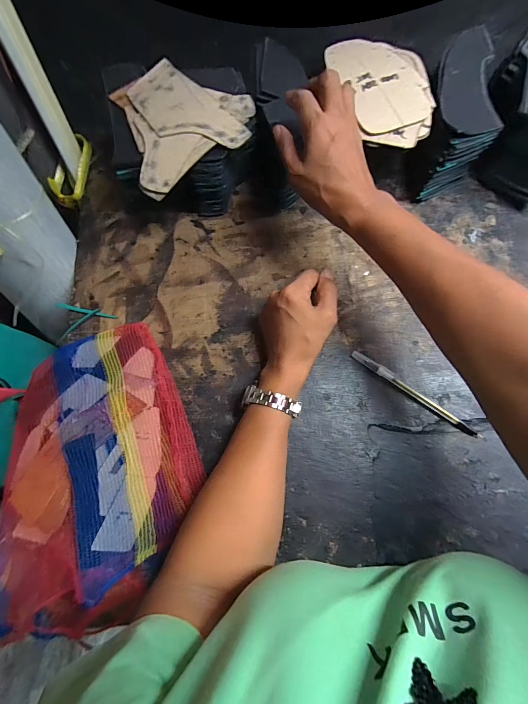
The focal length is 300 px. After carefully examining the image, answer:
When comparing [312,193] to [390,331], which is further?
[390,331]

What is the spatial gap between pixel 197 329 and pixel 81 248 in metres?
0.200

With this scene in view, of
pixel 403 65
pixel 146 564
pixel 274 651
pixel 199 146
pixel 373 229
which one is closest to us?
pixel 274 651

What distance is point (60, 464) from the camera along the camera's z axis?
30.9cm

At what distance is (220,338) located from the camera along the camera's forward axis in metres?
0.365

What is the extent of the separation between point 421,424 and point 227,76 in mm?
473

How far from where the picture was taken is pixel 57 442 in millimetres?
315

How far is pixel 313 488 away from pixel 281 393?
110 mm

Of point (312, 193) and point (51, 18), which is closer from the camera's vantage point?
point (312, 193)

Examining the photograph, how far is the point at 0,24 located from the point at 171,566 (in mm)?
544

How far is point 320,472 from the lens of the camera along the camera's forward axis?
322mm

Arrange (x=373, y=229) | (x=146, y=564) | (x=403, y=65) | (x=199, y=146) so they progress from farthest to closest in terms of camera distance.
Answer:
(x=403, y=65)
(x=199, y=146)
(x=146, y=564)
(x=373, y=229)

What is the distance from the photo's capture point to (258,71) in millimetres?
383

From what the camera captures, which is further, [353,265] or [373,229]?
[353,265]

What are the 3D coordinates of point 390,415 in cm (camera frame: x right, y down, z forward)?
(14.1, 7.1, 33.8)

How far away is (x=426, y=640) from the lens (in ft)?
0.511

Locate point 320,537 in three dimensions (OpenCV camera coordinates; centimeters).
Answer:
(5.6, 18.5, 30.2)

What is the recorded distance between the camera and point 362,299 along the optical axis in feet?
1.246

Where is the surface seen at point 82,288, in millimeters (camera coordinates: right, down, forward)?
(-230, -81, 385)

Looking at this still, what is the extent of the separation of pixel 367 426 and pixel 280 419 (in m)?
0.109

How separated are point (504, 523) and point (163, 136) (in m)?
0.545

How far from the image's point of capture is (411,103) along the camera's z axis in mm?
358

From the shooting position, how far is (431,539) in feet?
0.987
